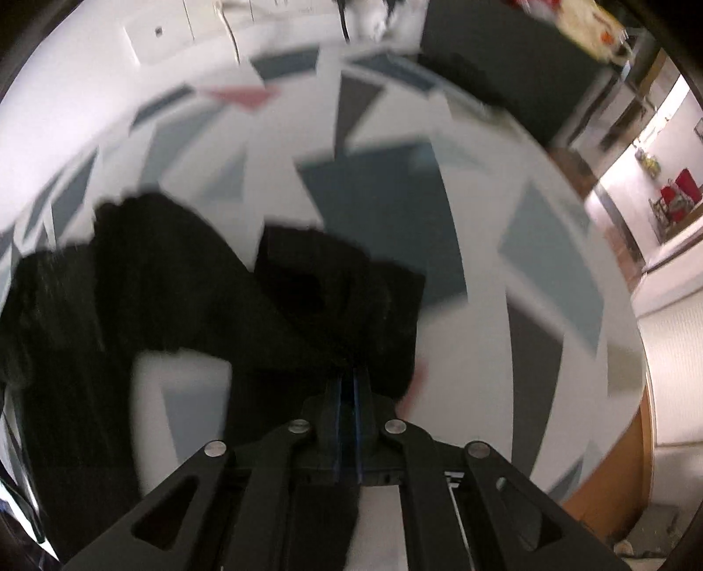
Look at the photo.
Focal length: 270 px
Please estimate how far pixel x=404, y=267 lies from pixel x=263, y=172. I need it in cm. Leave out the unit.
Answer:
12.3
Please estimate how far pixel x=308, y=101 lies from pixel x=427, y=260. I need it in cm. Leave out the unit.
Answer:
19.1
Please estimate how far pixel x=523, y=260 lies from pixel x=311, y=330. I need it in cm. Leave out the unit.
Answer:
15.5
